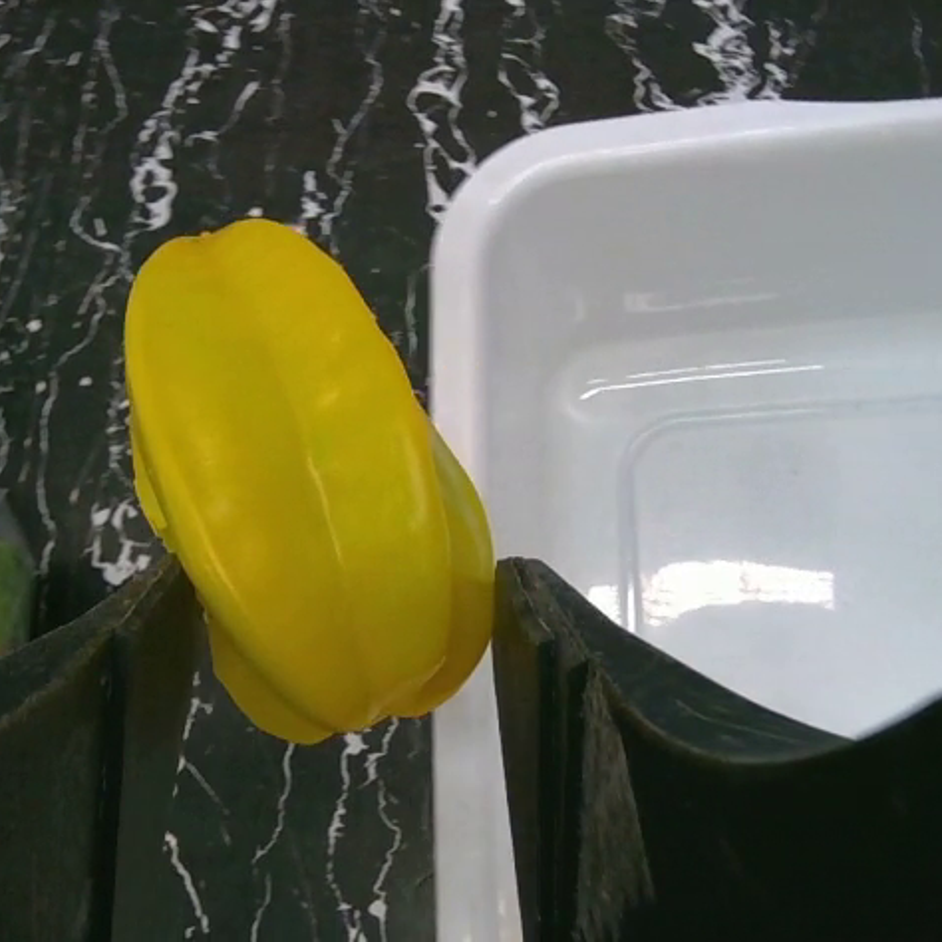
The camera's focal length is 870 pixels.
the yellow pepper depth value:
12 centimeters.
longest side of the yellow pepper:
9 centimeters.
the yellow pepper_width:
4 centimeters.
